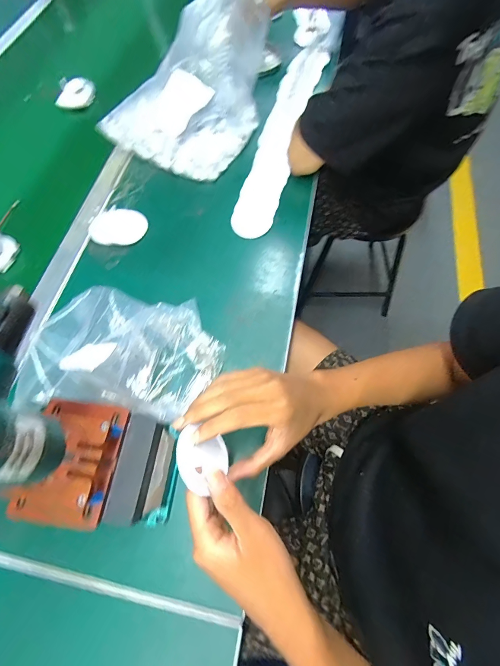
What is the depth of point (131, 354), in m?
0.36
